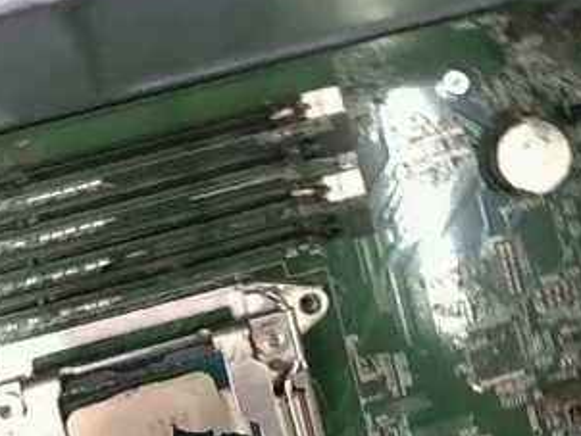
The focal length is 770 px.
camera to the point at [43, 244] distance pls
(Unit: millimetres) Roughly is fine. Tell me briefly.

Close to 190 mm.

Say how far the point at [426, 73] is from the point at [43, 244]. (Unit: millimetres) Roughly is fine. Tell me briefly.

It comes to 111 mm.

What's the depth of the point at [426, 73] in this frame (millimetres)? Roughly is fine. Tell me briefly.

210 mm.

How far away does the point at [12, 148] sit from the point where this was shot (millimetres)? Roughly is fine. Tell me briefly.

The camera is 188 mm from the point at [12, 148].

How far apart are the point at [378, 358] and the point at [12, 148] in real space, point to point (millimetres)? Roughly is fine. Tell me briefly.

The distance is about 111 mm.

How far away from the viewer does the point at [493, 12] sit (millimetres)? Roughly is fine. Tell me briefly.

Its depth is about 211 mm.

